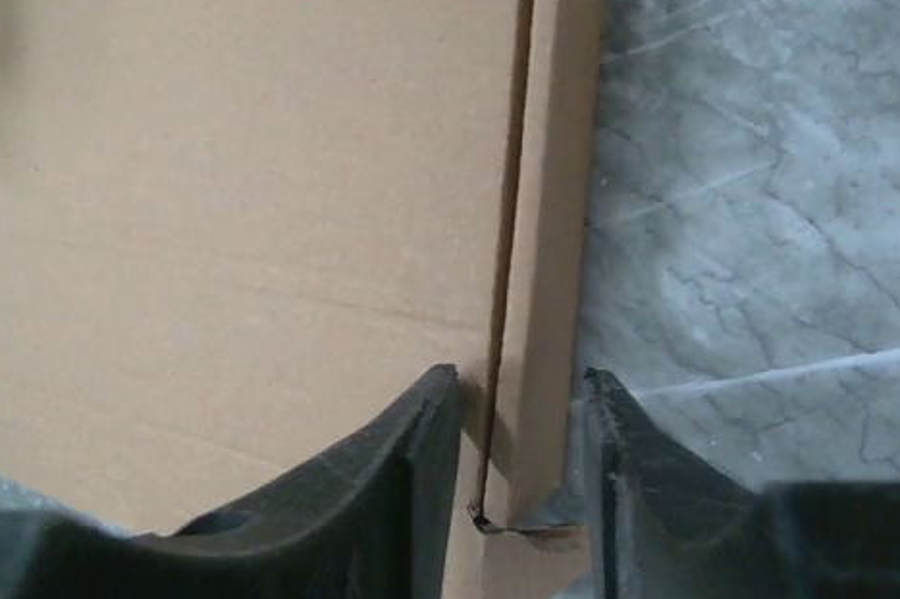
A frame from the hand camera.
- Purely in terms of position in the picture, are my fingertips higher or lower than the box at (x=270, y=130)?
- In the picture, the fingertips appear lower than the box at (x=270, y=130).
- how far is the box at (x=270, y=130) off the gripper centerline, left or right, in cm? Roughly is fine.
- About 6 centimetres left.
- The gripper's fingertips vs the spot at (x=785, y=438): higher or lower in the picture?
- The gripper's fingertips are higher in the picture.
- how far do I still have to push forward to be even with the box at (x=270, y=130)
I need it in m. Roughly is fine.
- 0.05 metres forward.
